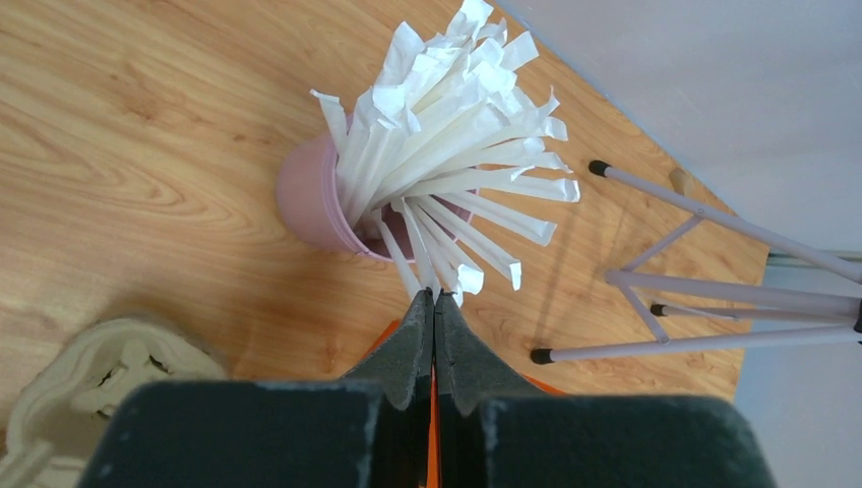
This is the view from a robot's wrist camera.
Only counting the approach direction, the pink cup is forward of the fingertip plane by 13.6 centimetres.
In the left-right direction, the pink cup is displaced from the claw by 9.0 centimetres to the left.
